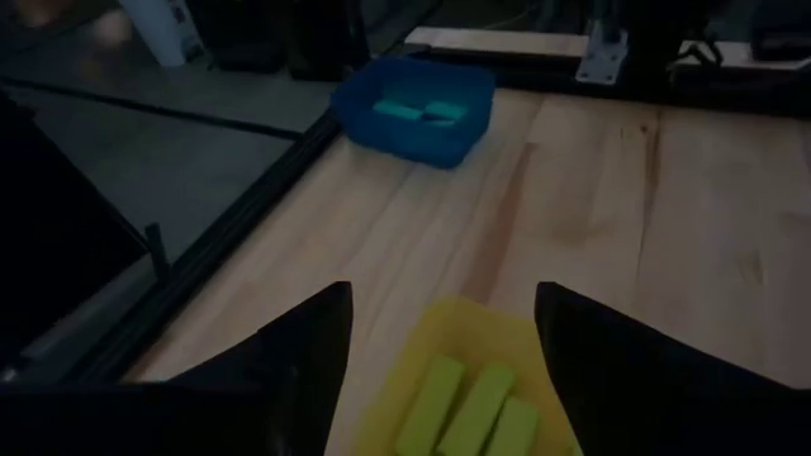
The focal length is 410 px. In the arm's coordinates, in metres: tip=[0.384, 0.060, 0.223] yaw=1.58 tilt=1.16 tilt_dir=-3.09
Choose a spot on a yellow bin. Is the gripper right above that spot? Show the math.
Yellow bin: at (463, 331)
Where the gripper would land: below the image
Error right in the image ~ 0.010 m
Error up in the image ~ 0.107 m
Image right, in the arm's axes = (cos(yaw), sin(yaw)) = (cos(1.58), sin(1.58)) = (-0.009, 1.000)
Image up, in the arm's axes = (-sin(yaw), cos(yaw)) = (-1.000, -0.009)
Move = error right * image right + error up * image up = 0.010 * (-0.009, 1.000) + 0.107 * (-1.000, -0.009) = (-0.107, 0.009) m
Goal = tip + move = (0.384, 0.060) + (-0.107, 0.009) = (0.277, 0.069) m
Length of the move = sqrt((-0.107)**2 + 0.009**2) = 0.107 m
Lined up (within 0.02 m)? 0.107 >= 0.02, so no
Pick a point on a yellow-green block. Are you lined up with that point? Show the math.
Yellow-green block: at (421, 430)
Where the gripper would land: below the image
Error right in the image ~ -0.025 m
Error up in the image ~ 0.046 m
Image right, in the arm's axes = (cos(yaw), sin(yaw)) = (cos(1.58), sin(1.58)) = (-0.009, 1.000)
Image up, in the arm's axes = (-sin(yaw), cos(yaw)) = (-1.000, -0.009)
Move = error right * image right + error up * image up = -0.025 * (-0.009, 1.000) + 0.046 * (-1.000, -0.009) = (-0.046, -0.025) m
Goal = tip + move = (0.384, 0.060) + (-0.046, -0.025) = (0.338, 0.035) m
Length of the move = sqrt((-0.046)**2 + (-0.025)**2) = 0.052 m
Lined up (within 0.02 m)? 0.052 >= 0.02, so no
